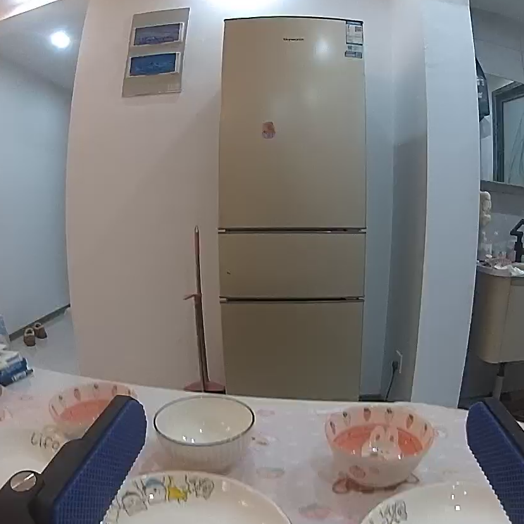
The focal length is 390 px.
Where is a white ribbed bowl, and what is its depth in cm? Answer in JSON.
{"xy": [203, 432], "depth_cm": 43.7}
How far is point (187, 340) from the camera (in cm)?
185.1
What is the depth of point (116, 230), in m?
1.749
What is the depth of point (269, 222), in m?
1.315
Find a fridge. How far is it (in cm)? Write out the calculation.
Location: (294, 112)
Opposite edges: (219, 208), (365, 208)
Size in pixels = 365 - 219 = 146 px
Physical size ≈ 50.7 cm
Distance = focal length * physical size / size in pixels = 390 * 50.7 / 146 = 135.4 cm
